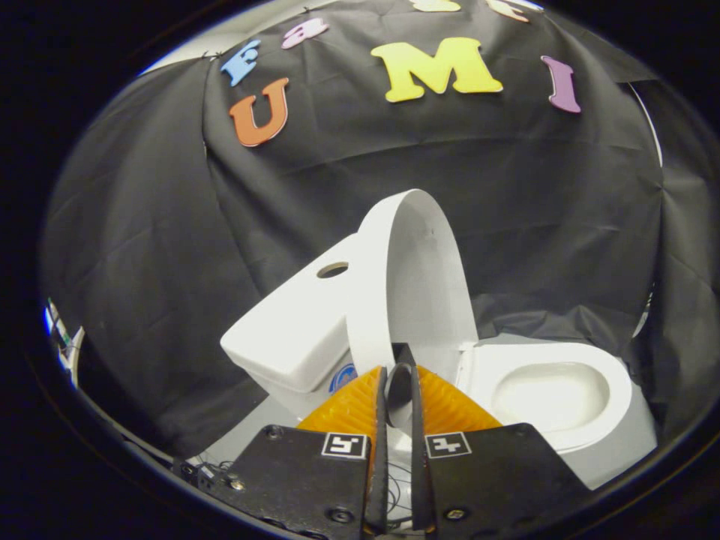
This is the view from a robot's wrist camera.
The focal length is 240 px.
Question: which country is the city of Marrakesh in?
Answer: Marrakesh is in Morocco.

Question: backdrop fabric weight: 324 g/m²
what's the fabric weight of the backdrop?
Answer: 324 g/m²

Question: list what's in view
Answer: A white toilet with its lid up, colored letters on a black cloth backdrop, some cables, and a gripper with orange fingers and black-and-white markers.

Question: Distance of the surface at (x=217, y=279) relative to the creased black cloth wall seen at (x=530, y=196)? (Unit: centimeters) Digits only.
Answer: 139.0

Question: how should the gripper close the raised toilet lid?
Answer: Ease it down slowly by its edge and don't let it drop, so it doesn't slam.

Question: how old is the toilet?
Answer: can't tell from the photo

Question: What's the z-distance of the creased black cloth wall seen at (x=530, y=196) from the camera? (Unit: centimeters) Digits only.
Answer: 69.6

